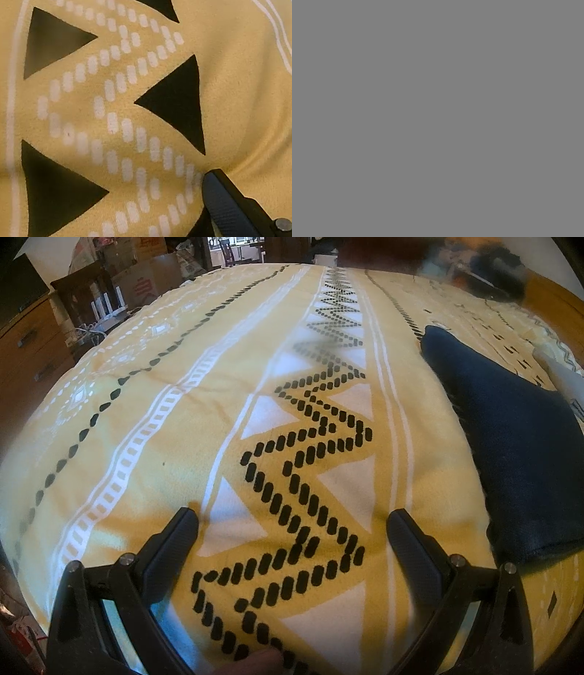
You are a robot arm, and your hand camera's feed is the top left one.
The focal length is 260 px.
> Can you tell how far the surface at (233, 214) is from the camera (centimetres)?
8.3
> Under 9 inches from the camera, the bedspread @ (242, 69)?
Yes
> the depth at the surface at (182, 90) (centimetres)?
11.3
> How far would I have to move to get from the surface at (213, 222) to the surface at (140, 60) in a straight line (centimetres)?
7.6
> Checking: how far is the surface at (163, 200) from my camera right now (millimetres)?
92
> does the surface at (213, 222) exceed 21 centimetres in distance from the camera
No
